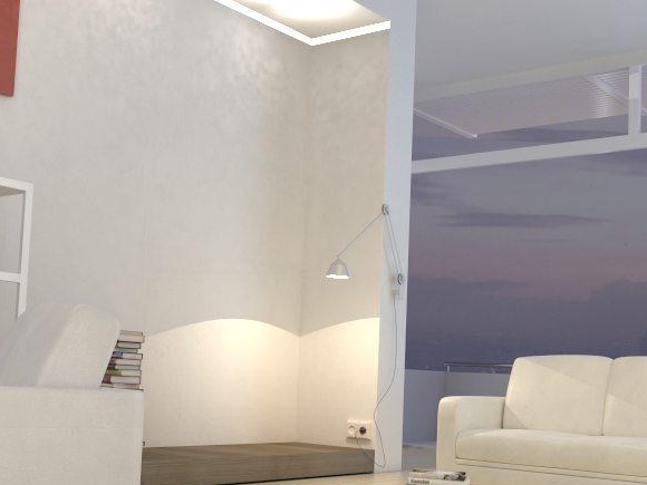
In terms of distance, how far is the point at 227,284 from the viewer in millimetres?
6762

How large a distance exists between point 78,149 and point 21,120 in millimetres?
416

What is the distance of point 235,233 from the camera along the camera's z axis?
22.5ft

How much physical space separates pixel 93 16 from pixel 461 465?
11.3ft

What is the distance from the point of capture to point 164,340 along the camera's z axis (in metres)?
6.26

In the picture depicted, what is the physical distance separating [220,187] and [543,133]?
27.9 ft

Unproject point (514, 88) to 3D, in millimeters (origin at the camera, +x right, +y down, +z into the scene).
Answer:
(1830, -1471, 9688)

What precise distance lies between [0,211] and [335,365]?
9.18 ft

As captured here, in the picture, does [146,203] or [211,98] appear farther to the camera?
[211,98]

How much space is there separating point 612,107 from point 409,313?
4.30m

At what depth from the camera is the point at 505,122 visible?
1092cm

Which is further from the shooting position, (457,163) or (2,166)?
(457,163)

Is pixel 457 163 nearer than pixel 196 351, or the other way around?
pixel 196 351

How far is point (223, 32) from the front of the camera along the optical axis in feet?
22.6

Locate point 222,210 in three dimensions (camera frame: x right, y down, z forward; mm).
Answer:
(-693, -221, 6770)

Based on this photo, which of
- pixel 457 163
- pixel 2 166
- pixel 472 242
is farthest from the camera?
pixel 472 242

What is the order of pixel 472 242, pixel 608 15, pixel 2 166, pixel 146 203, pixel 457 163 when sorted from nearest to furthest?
pixel 2 166 < pixel 146 203 < pixel 608 15 < pixel 457 163 < pixel 472 242

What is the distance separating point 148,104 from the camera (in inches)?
247

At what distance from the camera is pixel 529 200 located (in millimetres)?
13705

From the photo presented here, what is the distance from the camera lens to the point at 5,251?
5336mm

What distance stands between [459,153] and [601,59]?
4773 mm

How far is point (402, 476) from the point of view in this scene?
6690mm

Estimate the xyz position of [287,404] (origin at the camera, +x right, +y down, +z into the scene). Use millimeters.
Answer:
(-267, 1189, 7218)
